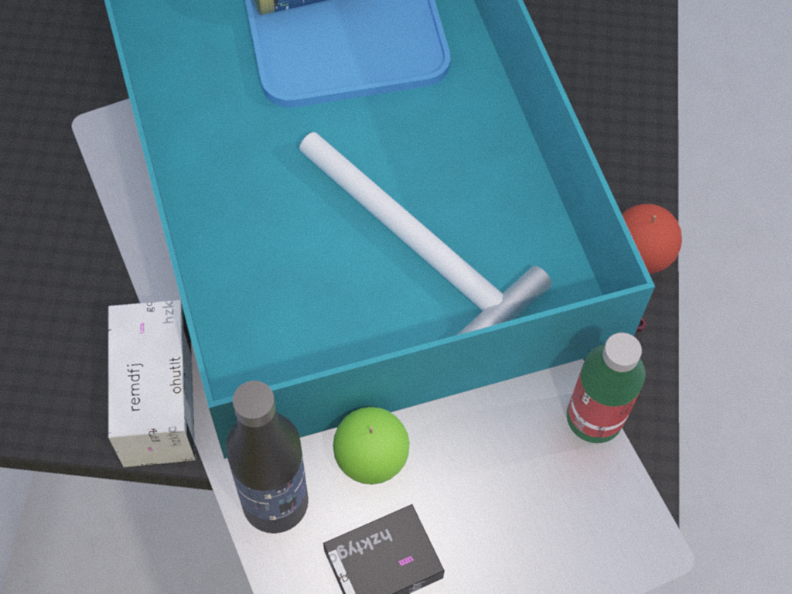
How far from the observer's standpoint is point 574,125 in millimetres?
1152

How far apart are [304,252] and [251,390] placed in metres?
0.34

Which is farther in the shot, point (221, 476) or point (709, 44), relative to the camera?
point (709, 44)

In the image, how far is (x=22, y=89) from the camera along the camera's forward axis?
1.31 metres

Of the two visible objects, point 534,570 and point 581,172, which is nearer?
point 534,570

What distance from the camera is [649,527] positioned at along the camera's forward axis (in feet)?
3.58

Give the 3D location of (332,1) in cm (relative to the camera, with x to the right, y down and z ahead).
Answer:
(-7.1, -33.1, 136.4)

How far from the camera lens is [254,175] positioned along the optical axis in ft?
4.12

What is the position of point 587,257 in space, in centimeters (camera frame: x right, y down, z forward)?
(19.1, -4.0, 121.5)

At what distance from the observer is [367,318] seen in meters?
1.18

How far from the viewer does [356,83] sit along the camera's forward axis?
1311 millimetres

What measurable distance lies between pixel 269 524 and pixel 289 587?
0.191 ft

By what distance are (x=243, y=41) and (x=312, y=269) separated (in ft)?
0.98

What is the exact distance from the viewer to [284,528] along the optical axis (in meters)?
1.07

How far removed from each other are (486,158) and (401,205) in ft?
0.35

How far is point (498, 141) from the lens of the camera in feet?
4.21

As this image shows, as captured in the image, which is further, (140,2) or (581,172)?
(140,2)
